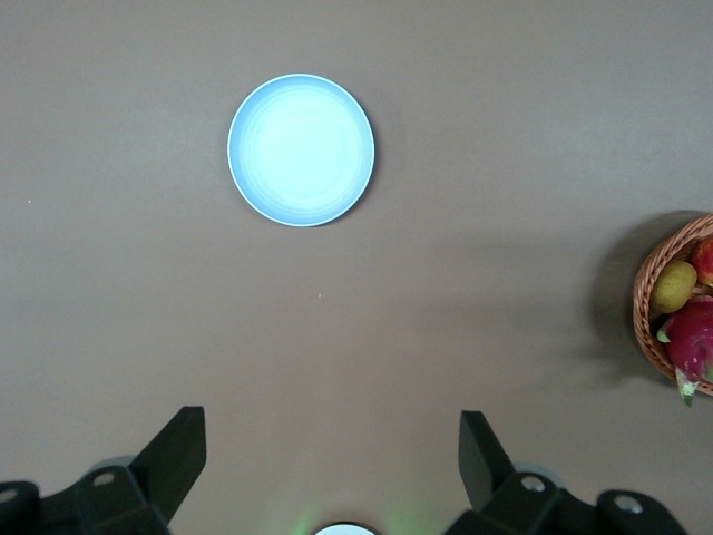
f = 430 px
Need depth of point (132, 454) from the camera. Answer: Approximately 28.1 inches.
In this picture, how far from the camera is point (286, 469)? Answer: Approximately 27.7 inches.
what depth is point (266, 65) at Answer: Approximately 22.9 inches.
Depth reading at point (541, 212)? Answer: Approximately 23.7 inches.
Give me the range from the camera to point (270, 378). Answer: Approximately 26.5 inches.
